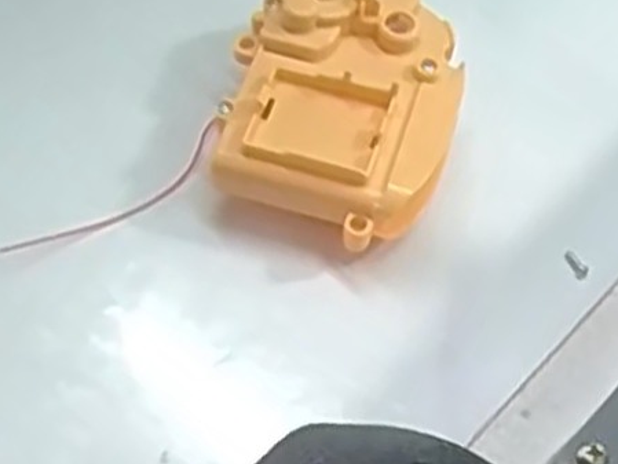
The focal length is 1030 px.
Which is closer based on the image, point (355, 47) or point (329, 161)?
point (329, 161)

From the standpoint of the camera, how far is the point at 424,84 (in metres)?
0.327

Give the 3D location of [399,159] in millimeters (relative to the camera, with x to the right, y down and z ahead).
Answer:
(27, -22, 311)

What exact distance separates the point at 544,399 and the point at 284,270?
113 millimetres

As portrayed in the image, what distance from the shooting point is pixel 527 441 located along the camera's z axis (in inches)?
8.66

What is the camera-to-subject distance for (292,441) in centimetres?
20.1

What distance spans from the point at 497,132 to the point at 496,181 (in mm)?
21

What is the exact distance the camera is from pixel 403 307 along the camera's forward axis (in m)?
0.317

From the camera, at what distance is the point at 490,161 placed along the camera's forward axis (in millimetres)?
346

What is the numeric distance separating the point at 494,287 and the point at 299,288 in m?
0.061

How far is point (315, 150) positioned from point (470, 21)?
109 mm

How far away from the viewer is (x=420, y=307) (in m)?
0.318

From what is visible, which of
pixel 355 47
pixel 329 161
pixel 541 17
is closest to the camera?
pixel 329 161

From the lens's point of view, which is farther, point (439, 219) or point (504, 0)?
point (504, 0)

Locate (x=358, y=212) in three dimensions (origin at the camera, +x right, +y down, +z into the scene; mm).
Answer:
(15, -6, 305)

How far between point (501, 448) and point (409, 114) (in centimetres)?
13.0

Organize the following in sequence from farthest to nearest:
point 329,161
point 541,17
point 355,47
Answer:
1. point 541,17
2. point 355,47
3. point 329,161

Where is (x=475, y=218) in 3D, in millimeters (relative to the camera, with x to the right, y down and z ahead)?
(54, -4, 333)

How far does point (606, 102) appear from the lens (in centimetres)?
36.7

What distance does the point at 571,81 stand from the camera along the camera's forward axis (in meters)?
0.372

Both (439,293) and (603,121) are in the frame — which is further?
(603,121)

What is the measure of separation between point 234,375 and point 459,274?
0.253 ft

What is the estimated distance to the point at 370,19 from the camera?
337 mm
